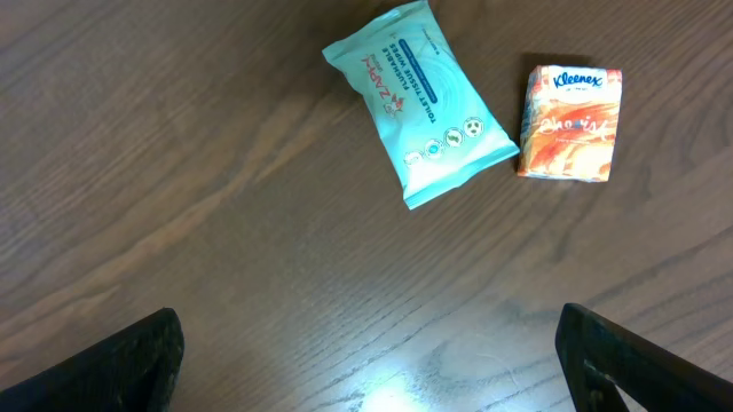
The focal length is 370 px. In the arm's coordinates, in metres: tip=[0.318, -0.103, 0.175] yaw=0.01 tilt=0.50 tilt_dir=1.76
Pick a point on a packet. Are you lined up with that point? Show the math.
Packet: at (443, 137)
Where the gripper would land: (388, 267)
Error right in the picture ≈ 0.038 m
Error up in the picture ≈ 0.091 m
Picture right, in the arm's axes = (cos(yaw), sin(yaw)) = (cos(0.01), sin(0.01)) = (1.000, 0.010)
Picture up, in the arm's axes = (-sin(yaw), cos(yaw)) = (-0.010, 1.000)
Move = error right × picture right + error up × picture up = 0.038 × (1.000, 0.010) + 0.091 × (-0.010, 1.000) = (0.037, 0.091) m
New position = tip + move = (0.318, -0.103) + (0.037, 0.091) = (0.355, -0.012) m
Length of the move = √(0.037² + 0.091²) = 0.098 m
Lined up (within 0.02 m)? 0.098 ≥ 0.02, so no
